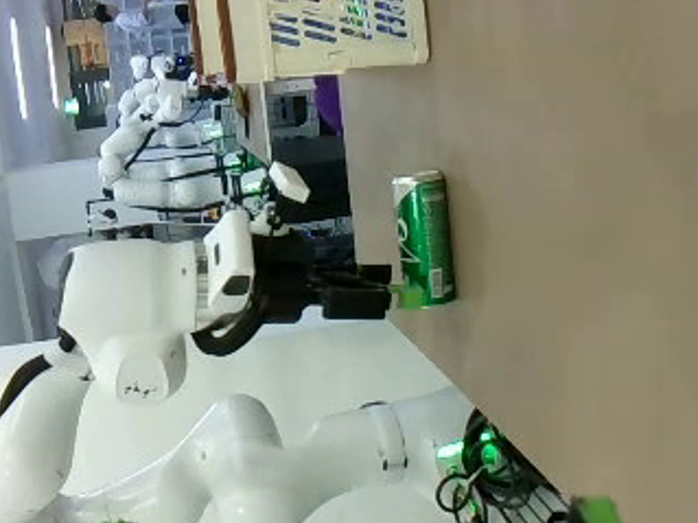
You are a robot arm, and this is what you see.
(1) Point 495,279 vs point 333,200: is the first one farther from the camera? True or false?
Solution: False.
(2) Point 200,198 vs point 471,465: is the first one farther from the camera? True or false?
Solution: True.
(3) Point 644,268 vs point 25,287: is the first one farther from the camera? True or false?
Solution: False.
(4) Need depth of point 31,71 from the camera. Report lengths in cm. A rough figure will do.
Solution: 519 cm.
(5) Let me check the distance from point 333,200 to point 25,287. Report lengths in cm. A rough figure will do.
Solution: 294 cm.
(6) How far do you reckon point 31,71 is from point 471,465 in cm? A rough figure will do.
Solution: 511 cm.
